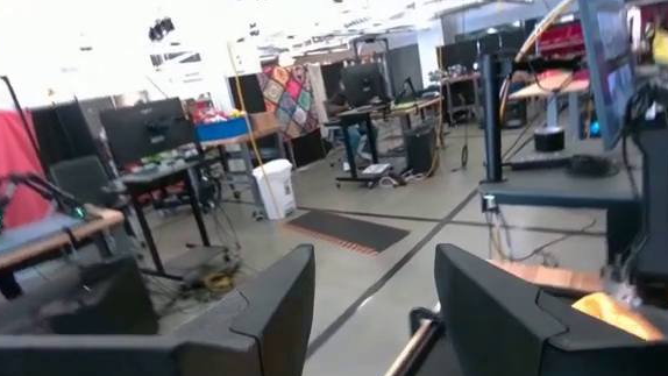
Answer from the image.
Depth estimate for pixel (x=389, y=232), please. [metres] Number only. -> 3.50
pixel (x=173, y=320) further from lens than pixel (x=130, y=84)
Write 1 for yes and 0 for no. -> 0
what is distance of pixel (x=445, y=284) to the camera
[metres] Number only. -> 0.10
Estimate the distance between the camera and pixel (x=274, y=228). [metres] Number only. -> 4.13
